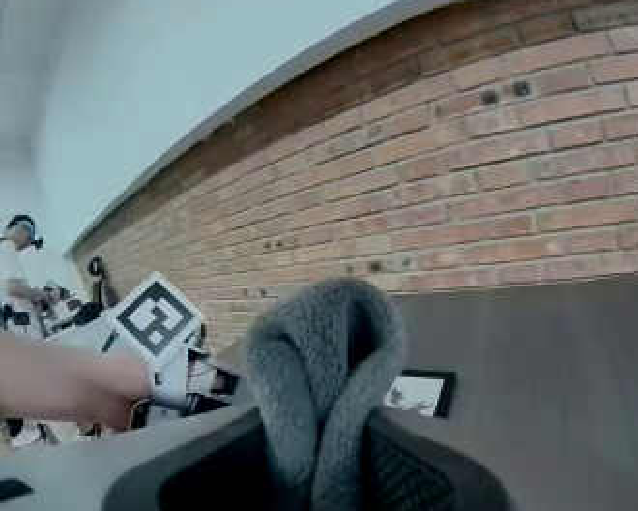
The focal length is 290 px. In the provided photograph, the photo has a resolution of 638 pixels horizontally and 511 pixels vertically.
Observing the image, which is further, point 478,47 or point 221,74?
point 221,74

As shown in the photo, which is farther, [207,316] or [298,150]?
[207,316]

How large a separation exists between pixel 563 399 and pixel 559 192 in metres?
0.46

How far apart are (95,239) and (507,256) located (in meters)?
3.08

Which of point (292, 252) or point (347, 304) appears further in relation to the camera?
point (292, 252)

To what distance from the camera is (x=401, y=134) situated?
27.48 inches

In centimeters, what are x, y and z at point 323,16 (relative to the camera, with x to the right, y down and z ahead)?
(1.0, -55.3, 56.8)

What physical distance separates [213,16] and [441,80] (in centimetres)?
70.5

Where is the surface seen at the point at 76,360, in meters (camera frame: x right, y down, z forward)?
(-0.227, 0.097, 0.217)

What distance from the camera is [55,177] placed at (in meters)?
2.24

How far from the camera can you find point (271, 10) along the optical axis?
24.80 inches

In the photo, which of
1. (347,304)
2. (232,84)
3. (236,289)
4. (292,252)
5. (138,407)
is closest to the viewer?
(347,304)

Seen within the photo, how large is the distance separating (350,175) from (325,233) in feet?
0.66

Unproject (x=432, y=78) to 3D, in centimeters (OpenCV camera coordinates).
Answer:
(26.9, -42.4, 61.2)

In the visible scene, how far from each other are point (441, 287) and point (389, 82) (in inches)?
21.82

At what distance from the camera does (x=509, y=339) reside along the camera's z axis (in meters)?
0.46

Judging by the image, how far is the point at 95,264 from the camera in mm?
2405

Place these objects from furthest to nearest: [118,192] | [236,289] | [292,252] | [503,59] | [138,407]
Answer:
1. [118,192]
2. [236,289]
3. [292,252]
4. [503,59]
5. [138,407]

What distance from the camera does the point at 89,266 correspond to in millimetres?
2458

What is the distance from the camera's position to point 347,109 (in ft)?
2.47

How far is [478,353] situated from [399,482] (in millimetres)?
483

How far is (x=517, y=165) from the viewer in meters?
0.57

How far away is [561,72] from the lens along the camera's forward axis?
45.4 cm
